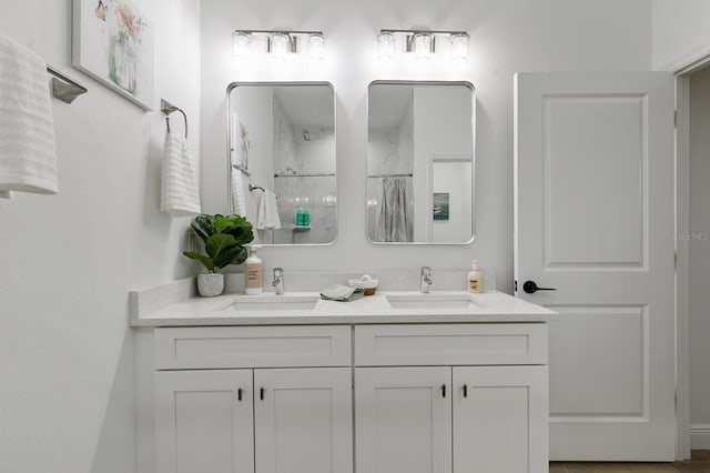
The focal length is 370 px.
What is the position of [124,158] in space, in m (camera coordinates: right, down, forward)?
(-0.81, -0.28, 1.32)

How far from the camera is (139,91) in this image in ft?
4.49

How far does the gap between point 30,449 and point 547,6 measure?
273 centimetres

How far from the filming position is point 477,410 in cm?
139

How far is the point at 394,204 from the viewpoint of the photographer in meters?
1.96

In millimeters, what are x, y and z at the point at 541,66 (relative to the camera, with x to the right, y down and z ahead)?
(987, -899, 1978)

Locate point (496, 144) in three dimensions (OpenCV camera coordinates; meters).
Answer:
(0.75, -0.48, 1.98)

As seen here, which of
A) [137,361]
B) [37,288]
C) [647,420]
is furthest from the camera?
[647,420]

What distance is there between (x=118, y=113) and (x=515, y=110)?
172cm

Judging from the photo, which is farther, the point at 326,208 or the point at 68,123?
the point at 326,208

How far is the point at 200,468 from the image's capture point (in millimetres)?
1359

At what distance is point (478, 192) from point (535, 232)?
345 mm

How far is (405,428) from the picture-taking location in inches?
54.7

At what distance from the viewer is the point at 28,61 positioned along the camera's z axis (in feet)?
2.55

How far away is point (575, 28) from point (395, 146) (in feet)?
3.72

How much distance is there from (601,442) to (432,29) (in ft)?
7.32

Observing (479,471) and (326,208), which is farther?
(326,208)

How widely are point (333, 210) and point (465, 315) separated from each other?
893 mm

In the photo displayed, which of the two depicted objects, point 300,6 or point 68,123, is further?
point 300,6

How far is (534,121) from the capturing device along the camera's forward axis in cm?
184

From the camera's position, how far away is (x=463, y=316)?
1388 mm

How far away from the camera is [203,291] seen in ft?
5.93

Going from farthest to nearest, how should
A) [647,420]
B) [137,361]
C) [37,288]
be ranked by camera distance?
[647,420] → [137,361] → [37,288]
